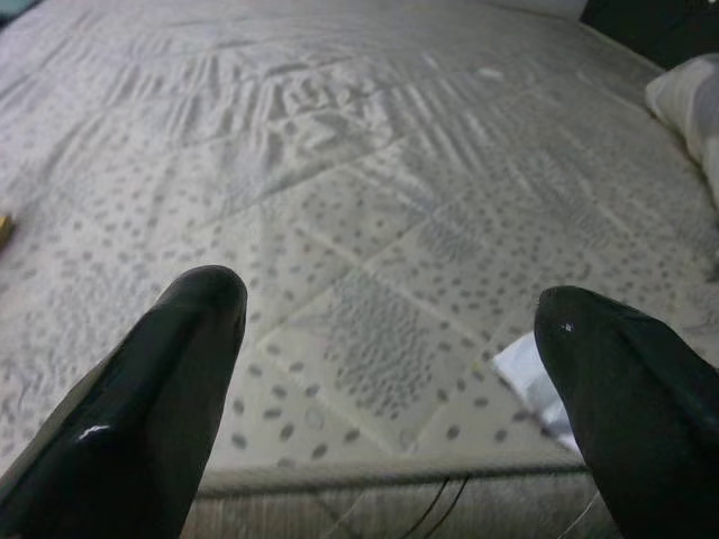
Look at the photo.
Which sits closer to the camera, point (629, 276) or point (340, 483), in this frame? Point (340, 483).
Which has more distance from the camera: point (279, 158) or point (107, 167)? Point (279, 158).
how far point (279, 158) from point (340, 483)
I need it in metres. Around 0.281 m.
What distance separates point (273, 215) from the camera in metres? Around 0.339 m.
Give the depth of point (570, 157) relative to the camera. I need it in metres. Around 0.548 m.
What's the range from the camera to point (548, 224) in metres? Around 0.415 m.
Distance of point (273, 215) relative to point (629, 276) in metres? Around 0.291 m.
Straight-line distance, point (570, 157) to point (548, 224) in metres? Around 0.180 m.
